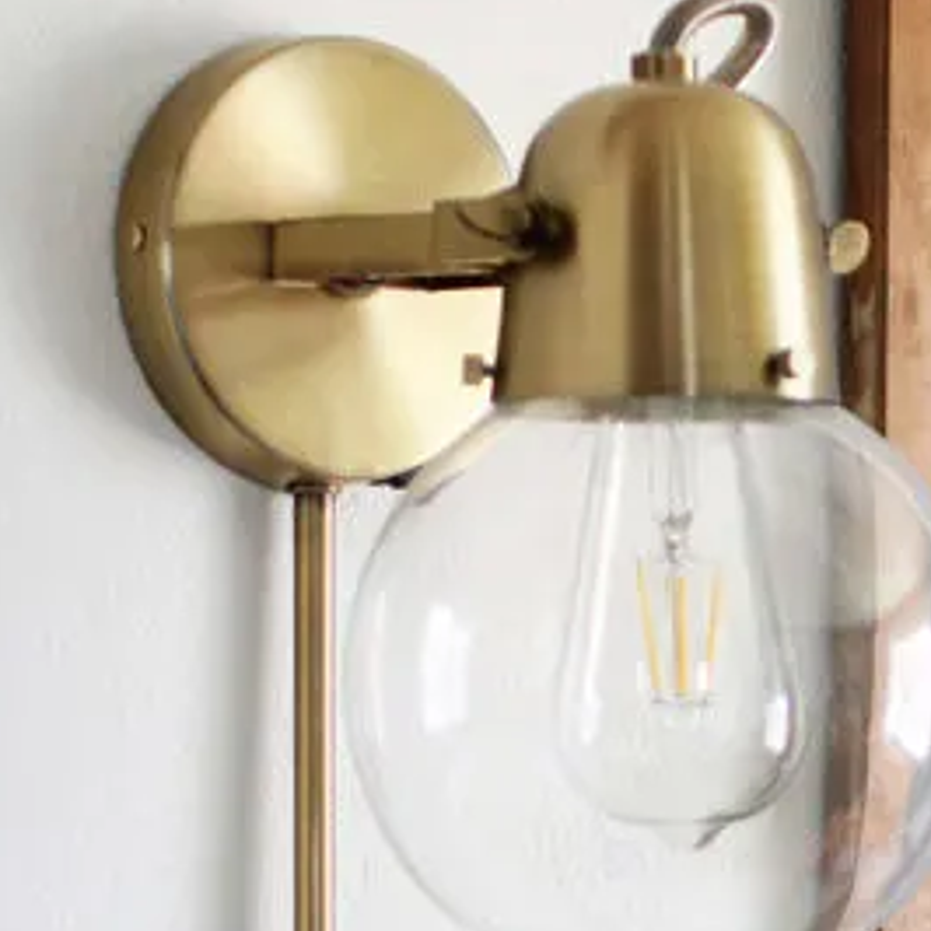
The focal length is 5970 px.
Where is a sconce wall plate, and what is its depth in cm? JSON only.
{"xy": [292, 334], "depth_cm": 157.1}
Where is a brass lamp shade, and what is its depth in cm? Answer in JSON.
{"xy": [670, 257], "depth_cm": 143.4}
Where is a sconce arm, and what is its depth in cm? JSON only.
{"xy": [383, 246], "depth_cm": 152.5}
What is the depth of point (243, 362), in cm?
156.3
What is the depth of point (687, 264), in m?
1.434
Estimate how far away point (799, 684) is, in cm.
147.3
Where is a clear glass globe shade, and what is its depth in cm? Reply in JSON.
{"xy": [670, 687], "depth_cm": 147.2}
